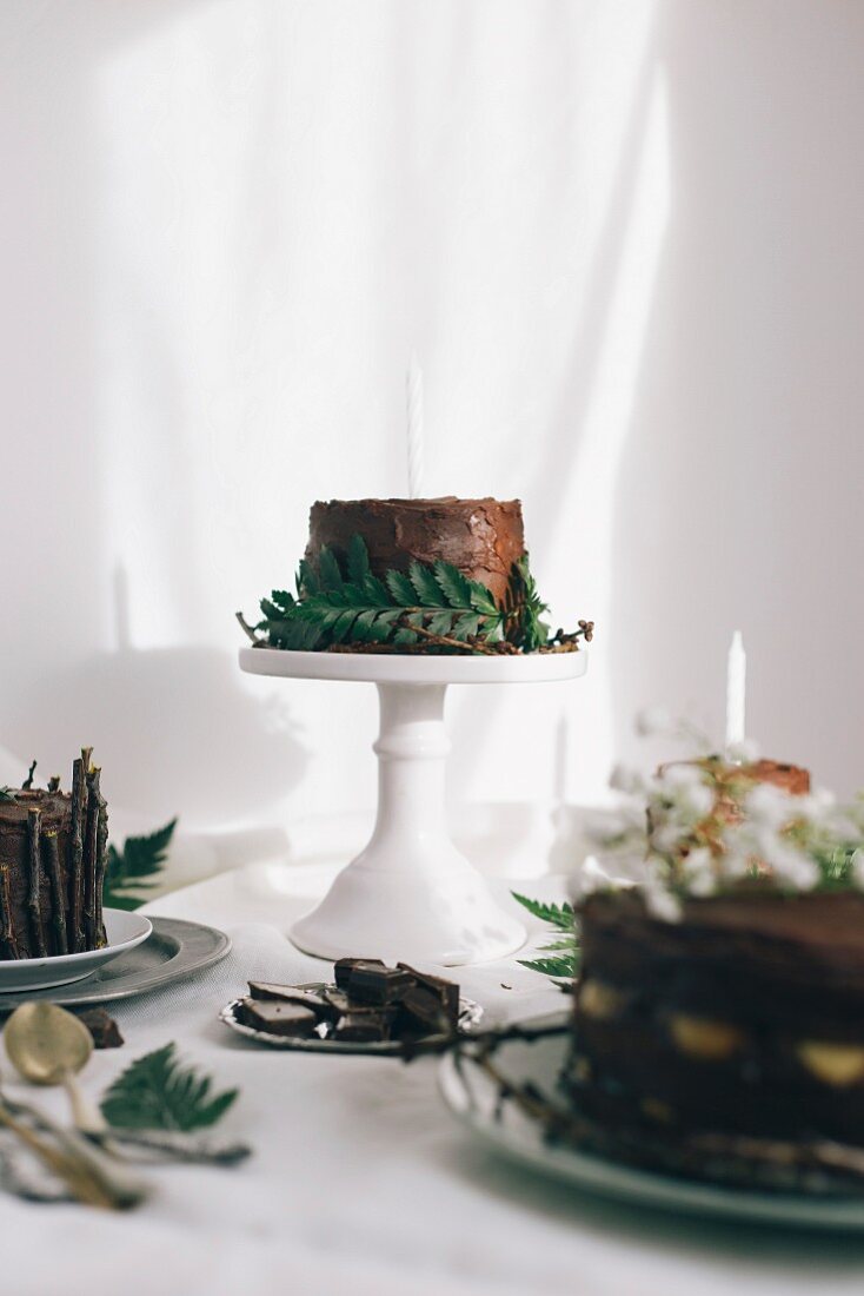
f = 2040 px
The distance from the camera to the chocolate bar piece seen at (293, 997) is 82.9 cm.
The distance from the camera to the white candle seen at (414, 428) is 103.6 cm.
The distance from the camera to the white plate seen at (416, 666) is 93.9 cm.
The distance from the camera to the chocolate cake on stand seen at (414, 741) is 102.5 cm.
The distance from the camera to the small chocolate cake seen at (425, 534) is 97.3 cm.
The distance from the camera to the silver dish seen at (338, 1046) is 78.8 cm.
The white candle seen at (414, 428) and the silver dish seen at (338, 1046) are 36.4 cm apart.
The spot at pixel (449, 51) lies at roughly 133.2 cm from the camera.
